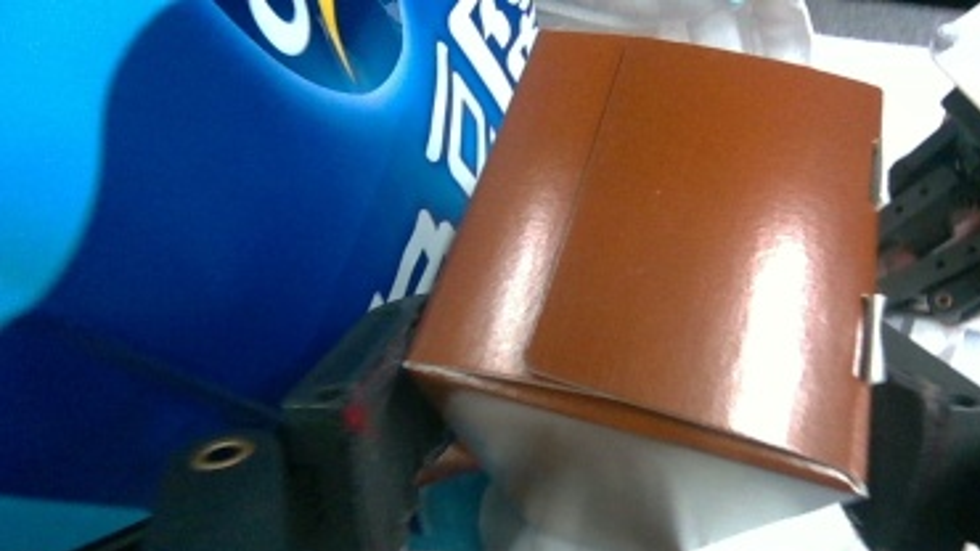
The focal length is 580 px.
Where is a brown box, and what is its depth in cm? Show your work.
Location: (637, 345)
Endpoints: (437, 284), (862, 308)
Apparent span = √((862 - 437)² + (308 - 284)²) = 426 px
Real span ≈ 5.4 cm
Distance = focal length × real span / apparent span = 580 × 5.4 / 426 = 7.4 cm
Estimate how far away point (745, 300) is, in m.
0.07
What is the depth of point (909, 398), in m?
0.07
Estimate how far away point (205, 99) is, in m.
0.06
